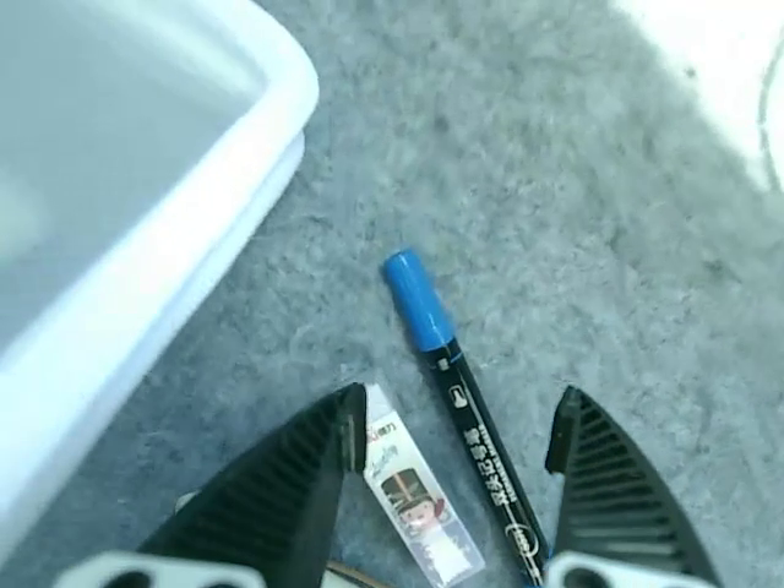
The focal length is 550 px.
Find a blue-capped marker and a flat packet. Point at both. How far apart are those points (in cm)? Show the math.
Blue-capped marker: pixel (477, 429), depth ~ 14.6 cm
Flat packet: pixel (415, 496), depth ~ 14.3 cm
Difference across the image ~ 2.3 cm
Depth difference = 14.6 - 14.3 = 0.3 cm
Distance = sqrt(difference across the image**2 + depth difference**2) = sqrt(2.3**2 + 0.3**2) = 2.3 cm
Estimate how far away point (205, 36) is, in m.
0.134
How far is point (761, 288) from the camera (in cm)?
15.3
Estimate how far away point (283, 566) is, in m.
0.078
